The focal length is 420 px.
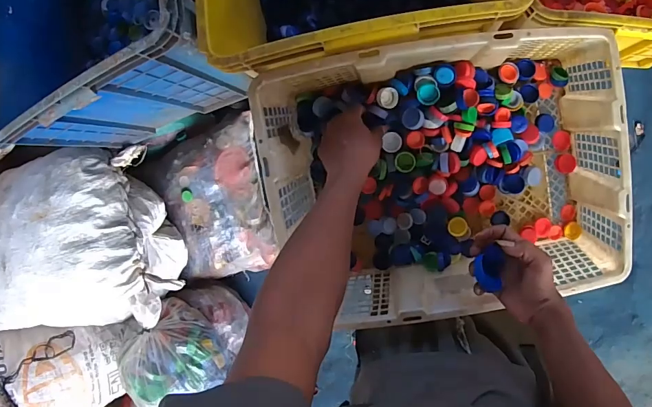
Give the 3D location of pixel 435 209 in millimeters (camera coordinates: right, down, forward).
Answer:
(171, 10, 649)

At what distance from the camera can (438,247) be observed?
64.1 cm

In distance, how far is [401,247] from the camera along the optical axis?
0.670 m

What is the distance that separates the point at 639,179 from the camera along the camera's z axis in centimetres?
117.7

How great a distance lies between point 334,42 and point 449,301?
0.375m

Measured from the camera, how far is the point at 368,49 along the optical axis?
487mm

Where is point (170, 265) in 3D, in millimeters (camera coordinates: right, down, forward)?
(-428, 164, 1087)

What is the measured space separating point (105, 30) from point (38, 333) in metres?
0.820

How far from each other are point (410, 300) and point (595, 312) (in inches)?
42.19

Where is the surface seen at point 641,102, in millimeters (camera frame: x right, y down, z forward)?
(1077, -365, 1131)

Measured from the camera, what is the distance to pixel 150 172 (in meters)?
1.138

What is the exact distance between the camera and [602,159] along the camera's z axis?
0.510 metres

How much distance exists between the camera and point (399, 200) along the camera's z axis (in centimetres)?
64.9

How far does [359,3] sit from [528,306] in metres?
0.558

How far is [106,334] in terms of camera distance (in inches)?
46.99

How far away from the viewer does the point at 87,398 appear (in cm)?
111.1
